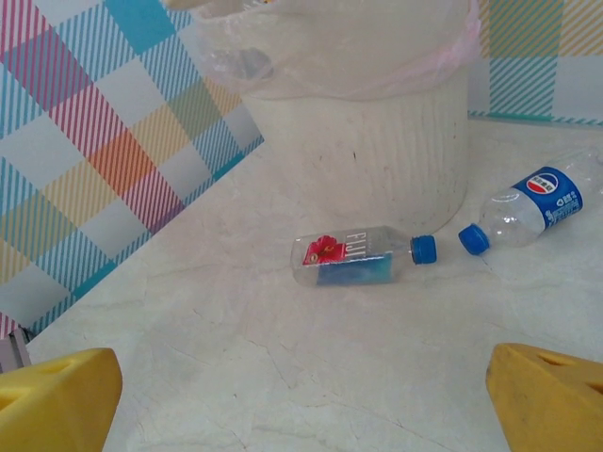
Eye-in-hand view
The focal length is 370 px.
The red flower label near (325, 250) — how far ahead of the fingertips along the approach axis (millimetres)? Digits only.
296
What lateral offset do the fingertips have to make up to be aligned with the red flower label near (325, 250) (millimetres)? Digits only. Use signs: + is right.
29
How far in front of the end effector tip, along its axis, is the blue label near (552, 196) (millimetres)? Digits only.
273
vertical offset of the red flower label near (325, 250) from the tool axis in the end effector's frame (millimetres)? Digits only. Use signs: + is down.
136
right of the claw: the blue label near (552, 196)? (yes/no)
yes
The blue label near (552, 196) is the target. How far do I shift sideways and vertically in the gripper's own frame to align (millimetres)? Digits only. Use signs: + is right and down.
(250, 60)
